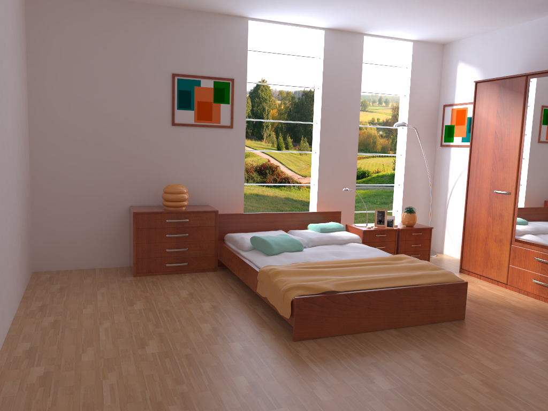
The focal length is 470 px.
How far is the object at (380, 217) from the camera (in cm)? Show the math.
Edge pixels: (381, 209), (381, 227)
Actual size ≈ 19.8 cm
Apparent size = 227 - 209 = 18 px
Depth = focal length * actual size / apparent size = 470 * 19.8 / 18 = 517.0 cm
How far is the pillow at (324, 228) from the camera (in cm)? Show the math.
Edge pixels: (308, 229), (344, 226)
Actual size ≈ 38.7 cm
Apparent size = sqrt((344 - 308)^2 + (229 - 226)^2) = 36 px
Depth = focal length * actual size / apparent size = 470 * 38.7 / 36 = 505.2 cm
